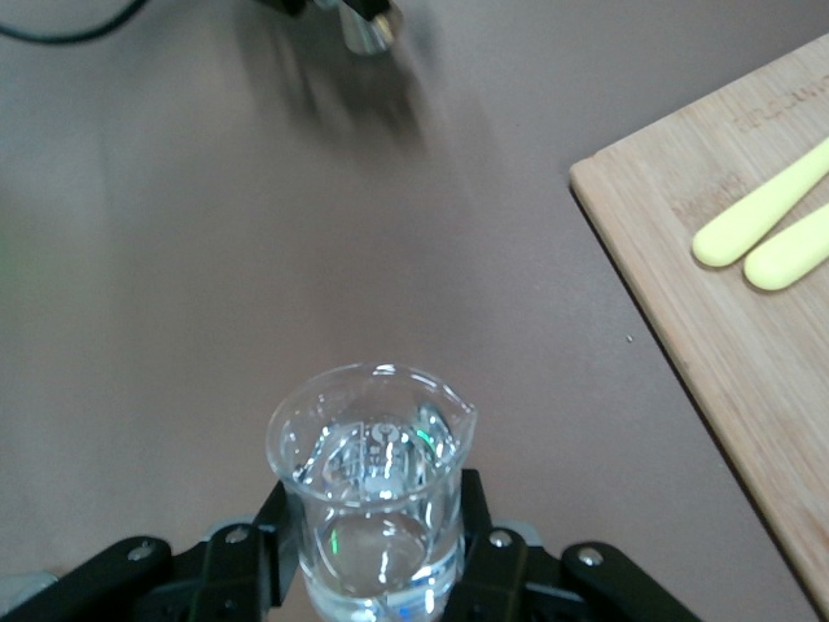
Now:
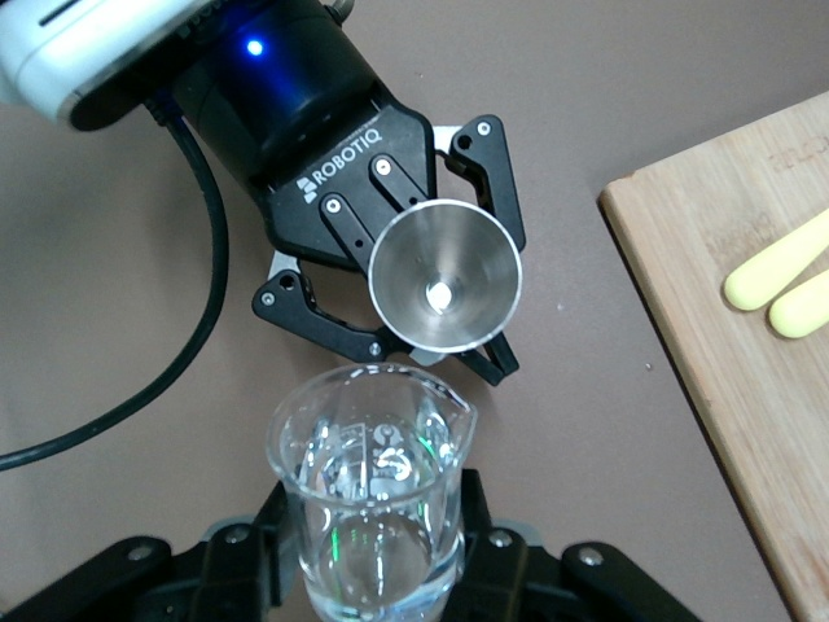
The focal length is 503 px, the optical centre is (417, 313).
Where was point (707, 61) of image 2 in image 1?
[671, 47]
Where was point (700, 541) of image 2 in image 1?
[697, 520]
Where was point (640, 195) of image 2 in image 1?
[602, 171]
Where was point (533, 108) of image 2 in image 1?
[505, 113]
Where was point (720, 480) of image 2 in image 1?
[716, 453]
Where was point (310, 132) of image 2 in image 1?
moved
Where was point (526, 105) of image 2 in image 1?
[500, 112]
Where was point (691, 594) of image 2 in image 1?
[691, 581]
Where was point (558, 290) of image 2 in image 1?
[534, 271]
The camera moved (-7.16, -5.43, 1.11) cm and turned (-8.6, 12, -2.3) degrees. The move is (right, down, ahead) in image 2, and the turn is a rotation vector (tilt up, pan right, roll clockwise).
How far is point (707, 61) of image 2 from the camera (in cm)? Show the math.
Same point in image 1: (671, 47)
Lens distortion: small
With the camera's turn undone = (671, 47) rotated by (8.6, -12, 2.3) degrees = (578, -22)
Shift in x = 578 - 707 = -129 px
Pixels from centre = 578 - 417 = 161 px
Depth = (focal length * move right - pixels from centre * move ahead) / shift = (503 * (-7.16) - 161 * 1.11) / (-129) = (-3601.48 - 178.71) / (-129) = -3780.19 / (-129) = 29.3 cm
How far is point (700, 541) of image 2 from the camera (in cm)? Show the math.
Same point in image 1: (697, 520)
Lens distortion: small
With the camera's turn undone = (697, 520) rotated by (8.6, -12, 2.3) degrees = (557, 431)
Shift in x = 557 - 700 = -143 px
Pixels from centre = 557 - 417 = 140 px
Depth = (focal length * move right - pixels from centre * move ahead) / shift = (503 * (-7.16) - 140 * 1.11) / (-143) = (-3601.48 - 155.4) / (-143) = -3756.88 / (-143) = 26.3 cm
